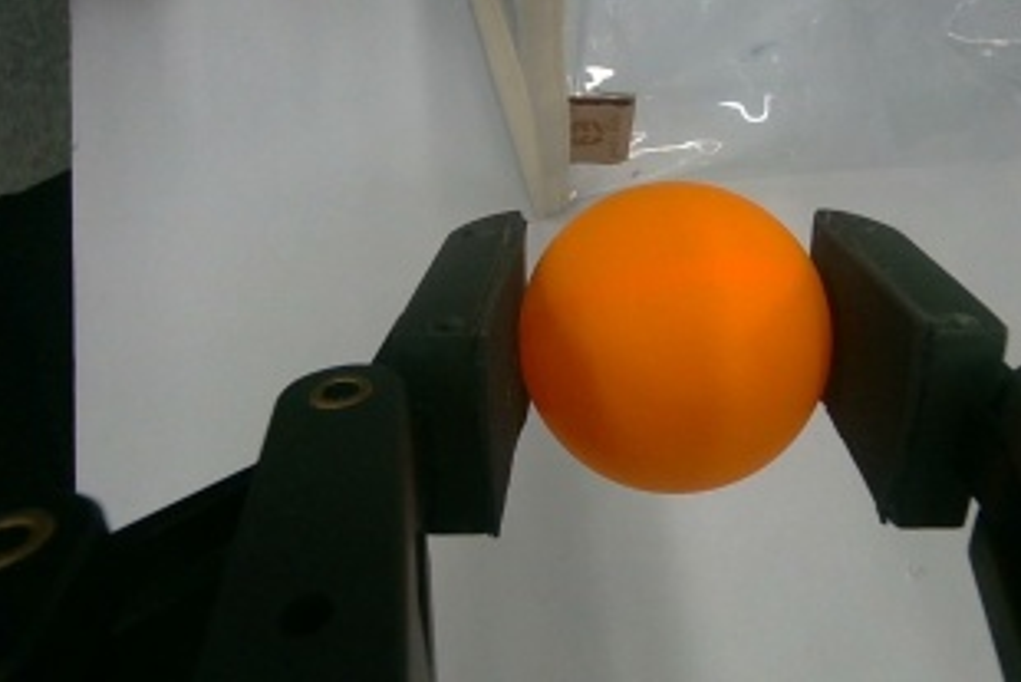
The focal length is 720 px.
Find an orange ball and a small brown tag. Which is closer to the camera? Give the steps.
Orange ball: at (673, 331), depth ≈ 8.8 cm
Small brown tag: at (601, 113), depth ≈ 19.0 cm
Depths: 8.8 < 19.0
Answer: orange ball
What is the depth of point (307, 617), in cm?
5.0
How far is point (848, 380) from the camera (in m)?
0.094
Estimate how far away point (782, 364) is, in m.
0.090
